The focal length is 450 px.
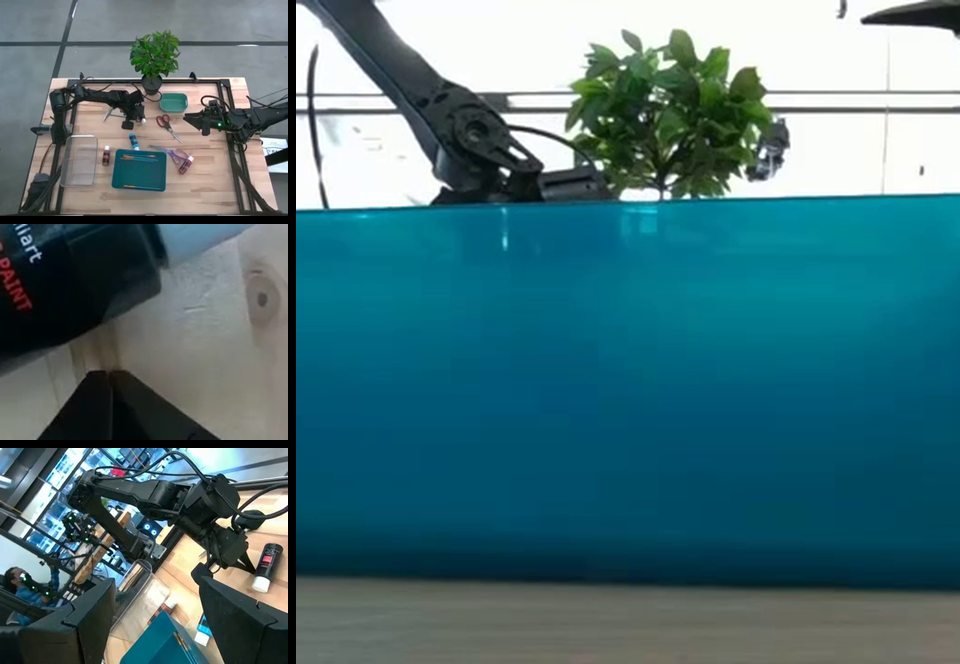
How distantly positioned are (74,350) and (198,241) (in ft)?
0.126

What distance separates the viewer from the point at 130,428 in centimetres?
8.2

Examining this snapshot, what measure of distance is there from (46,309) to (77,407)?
0.074 ft

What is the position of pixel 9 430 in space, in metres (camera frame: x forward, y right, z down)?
(0.099, -0.030, 0.022)

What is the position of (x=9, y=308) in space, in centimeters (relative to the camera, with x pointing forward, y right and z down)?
(6.7, -2.1, -0.4)

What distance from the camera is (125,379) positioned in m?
0.100

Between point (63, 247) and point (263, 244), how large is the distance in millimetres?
53

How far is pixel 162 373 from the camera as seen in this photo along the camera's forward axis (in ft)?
0.331

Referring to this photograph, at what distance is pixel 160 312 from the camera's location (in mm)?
100

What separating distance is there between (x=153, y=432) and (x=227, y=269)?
0.043m

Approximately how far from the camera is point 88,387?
0.094m

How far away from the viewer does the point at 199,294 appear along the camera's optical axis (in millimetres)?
100

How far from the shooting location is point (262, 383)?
0.339ft

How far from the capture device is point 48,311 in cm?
6.9

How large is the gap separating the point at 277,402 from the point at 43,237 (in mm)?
64

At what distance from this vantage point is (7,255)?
0.215ft

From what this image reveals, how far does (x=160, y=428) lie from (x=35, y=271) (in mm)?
33

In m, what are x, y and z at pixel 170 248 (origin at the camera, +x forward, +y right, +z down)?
(0.077, 0.004, -0.014)
